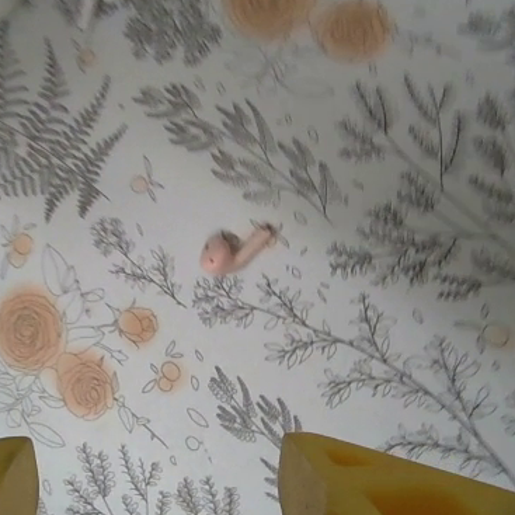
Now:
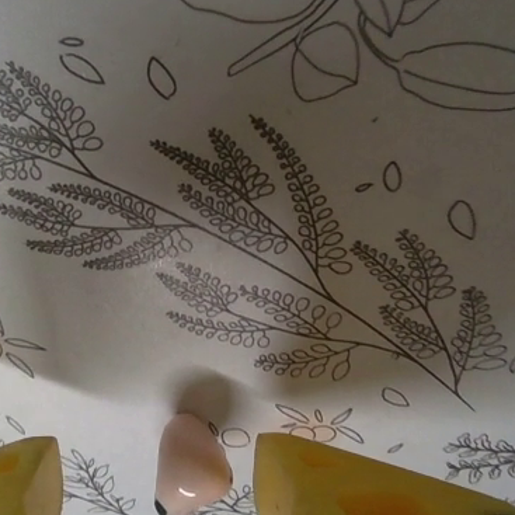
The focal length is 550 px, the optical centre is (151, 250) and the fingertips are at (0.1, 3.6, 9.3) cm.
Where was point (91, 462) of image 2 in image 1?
[166, 255]
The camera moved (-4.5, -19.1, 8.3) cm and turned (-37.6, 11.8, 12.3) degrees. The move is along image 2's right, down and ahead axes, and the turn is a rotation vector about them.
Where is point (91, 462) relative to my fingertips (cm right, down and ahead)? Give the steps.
Match in image 1: (166, 255)
Lens distortion: small
With the camera's turn undone = (166, 255) rotated by (37.6, -11.8, -12.3) degrees = (-10, -158)
Disparity in y = -158 - 462 = -620 px
Pixels from centre = -158 - 250 = -408 px
Depth = (focal length · move down - pixels from centre · move ahead) / disparity = (550 · (-19.1) - (-408) · 8.3) / (-620) = (-10505 - (-3386.4)) / (-620) = -7118.6 / (-620) = 11.5 cm
Right of the camera = (x - centre x) · depth / focal length = (91 - 151) · 11.5 / 550 = -1.3 cm
Down from the camera = (y - centre y) · depth / focal length = (462 - 250) · 11.5 / 550 = 4.4 cm
From the fingertips = (right, down, depth) - fingertips = (-1.3, 4.4, 11.5) - (0.1, 3.6, 9.3) = (-1.4, 0.8, 2.2) cm
Between the fingers? no
